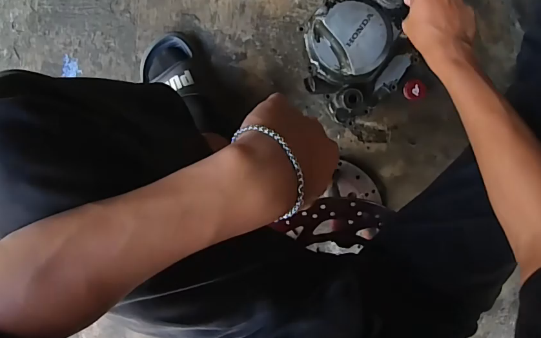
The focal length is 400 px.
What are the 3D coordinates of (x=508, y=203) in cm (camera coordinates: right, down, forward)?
(21.9, 3.8, 32.2)

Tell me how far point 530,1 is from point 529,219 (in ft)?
1.802

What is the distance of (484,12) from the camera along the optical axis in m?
0.612

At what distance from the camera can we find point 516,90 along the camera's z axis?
48.1cm

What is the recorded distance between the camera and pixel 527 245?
0.295 meters

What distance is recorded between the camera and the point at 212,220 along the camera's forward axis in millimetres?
240

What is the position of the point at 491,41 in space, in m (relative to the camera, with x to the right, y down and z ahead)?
(0.406, -0.230, 0.625)

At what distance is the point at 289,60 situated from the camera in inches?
25.26

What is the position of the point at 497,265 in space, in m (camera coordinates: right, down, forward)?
(0.282, 0.132, 0.436)

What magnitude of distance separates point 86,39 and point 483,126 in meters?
0.640

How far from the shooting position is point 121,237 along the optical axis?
226 mm

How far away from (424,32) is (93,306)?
0.428m

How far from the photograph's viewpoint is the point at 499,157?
33.2cm

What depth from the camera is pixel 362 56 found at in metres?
0.563

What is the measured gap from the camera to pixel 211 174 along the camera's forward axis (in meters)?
0.241
